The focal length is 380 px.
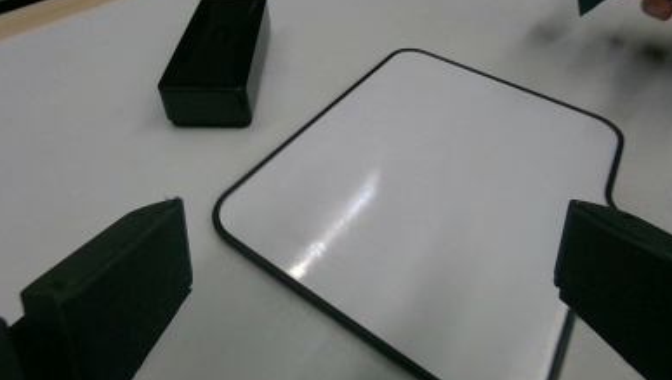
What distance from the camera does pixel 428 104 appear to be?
241mm

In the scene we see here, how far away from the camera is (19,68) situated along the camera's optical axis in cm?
26.1

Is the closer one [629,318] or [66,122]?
[629,318]

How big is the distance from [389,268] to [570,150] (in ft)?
0.452

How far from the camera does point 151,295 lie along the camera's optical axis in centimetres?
7.3

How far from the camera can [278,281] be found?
0.161 meters

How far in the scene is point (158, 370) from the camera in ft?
0.454

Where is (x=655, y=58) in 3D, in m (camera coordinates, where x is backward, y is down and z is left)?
(-0.294, -0.105, -0.254)

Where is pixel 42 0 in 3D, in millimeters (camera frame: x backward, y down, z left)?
(-348, -177, 274)

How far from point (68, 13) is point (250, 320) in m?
0.327

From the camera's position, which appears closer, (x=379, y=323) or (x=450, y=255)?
(x=379, y=323)

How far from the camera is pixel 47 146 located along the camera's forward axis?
213 mm

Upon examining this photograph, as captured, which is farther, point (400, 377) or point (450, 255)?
point (450, 255)

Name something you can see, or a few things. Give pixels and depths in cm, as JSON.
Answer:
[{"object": "block", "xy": [214, 61], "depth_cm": 22.3}, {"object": "board", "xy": [440, 195], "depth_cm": 19.3}]

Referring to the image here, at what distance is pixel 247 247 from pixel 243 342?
0.135ft

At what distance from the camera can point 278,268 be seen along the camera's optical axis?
16.4cm

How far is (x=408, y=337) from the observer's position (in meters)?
0.146

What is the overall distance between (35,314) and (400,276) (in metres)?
0.132
